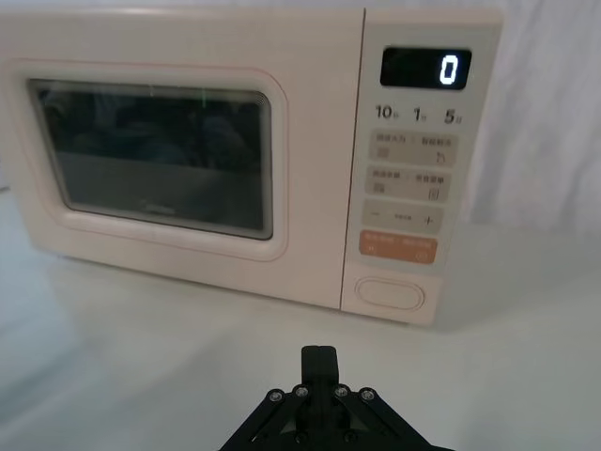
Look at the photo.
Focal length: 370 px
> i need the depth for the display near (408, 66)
22.8 centimeters
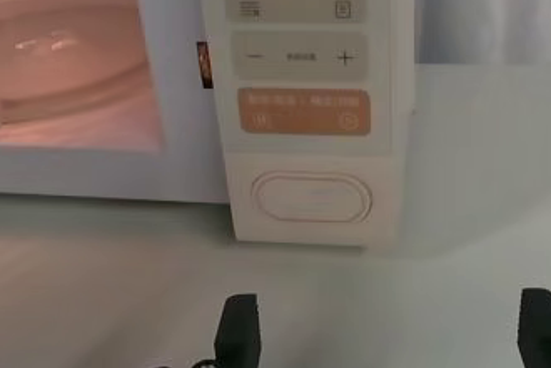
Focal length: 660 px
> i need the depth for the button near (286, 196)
31.1 centimeters
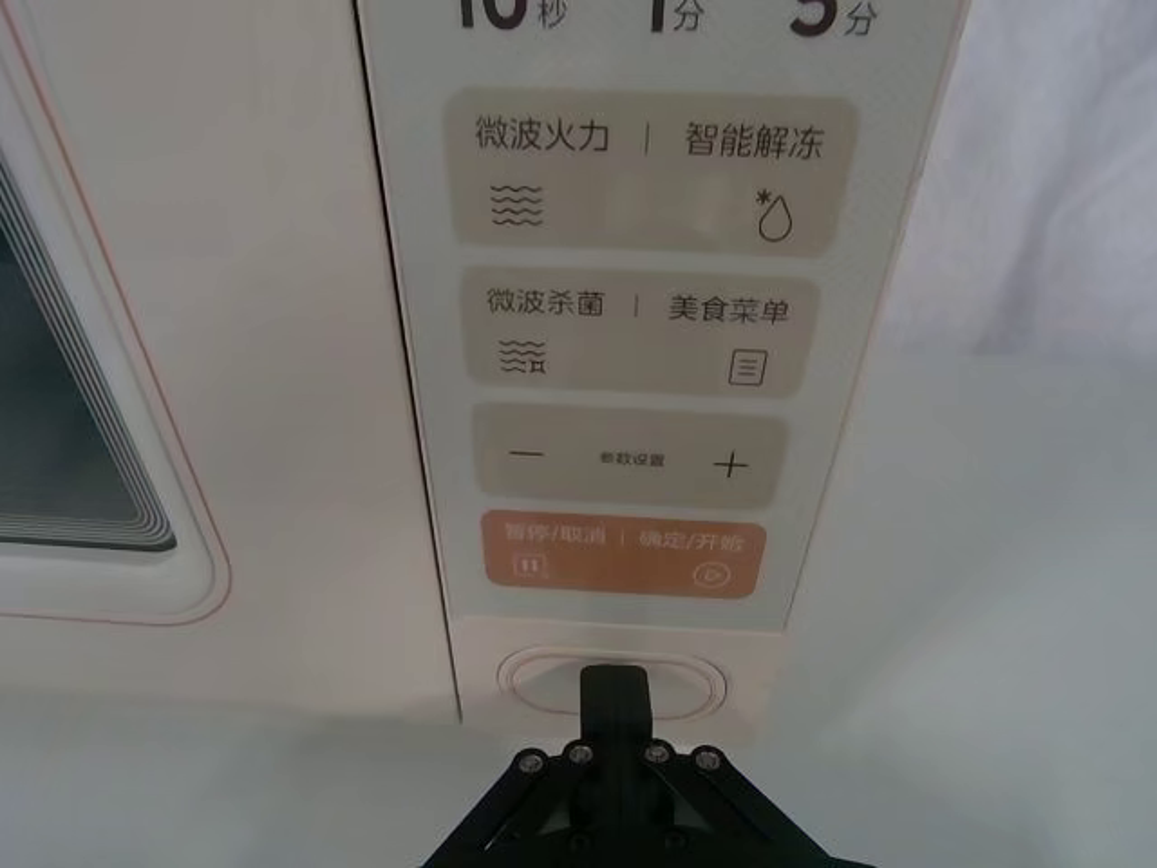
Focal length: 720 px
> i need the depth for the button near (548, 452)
13.5 centimeters
